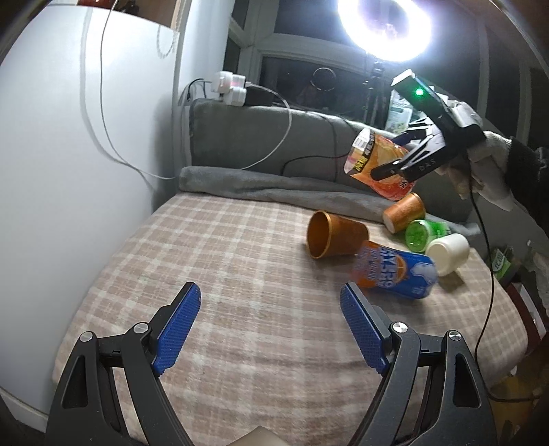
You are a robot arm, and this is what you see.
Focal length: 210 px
Query: Width of the orange-gold cup at x=335, y=235 please.
Result: Maybe 5.9 cm.
Query: Find a smaller orange cup. Give the pixel, then the depth in cm.
Result: x=403, y=213, 37.3 cm
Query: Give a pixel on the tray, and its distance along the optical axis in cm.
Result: I can't see the tray here.
Query: Locate a plaid blanket with one point.
Result: x=223, y=274
